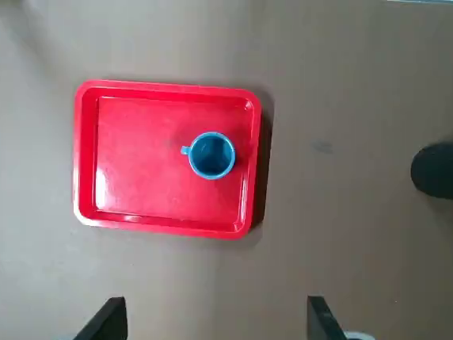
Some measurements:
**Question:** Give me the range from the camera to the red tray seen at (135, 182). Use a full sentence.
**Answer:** The red tray seen at (135, 182) appears at a camera distance of 58 cm.

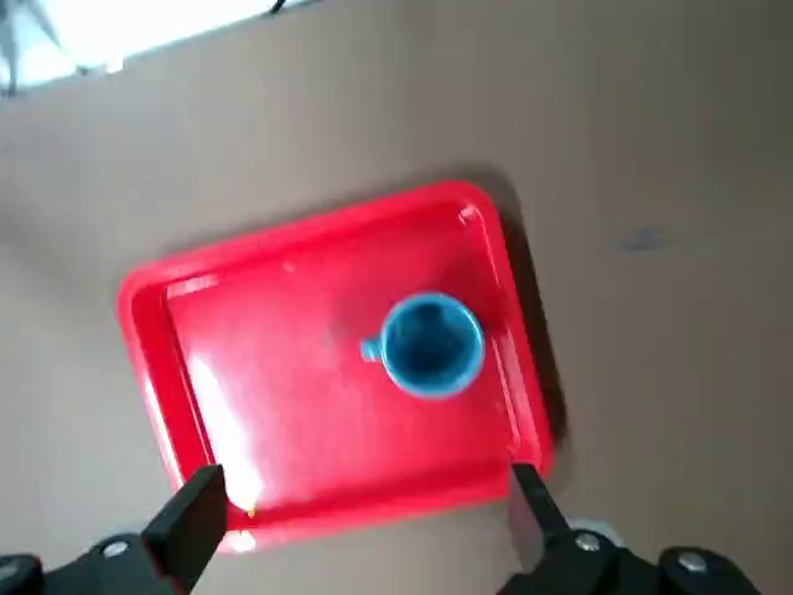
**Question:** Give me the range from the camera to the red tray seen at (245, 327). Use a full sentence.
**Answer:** The red tray seen at (245, 327) appears at a camera distance of 43 cm.

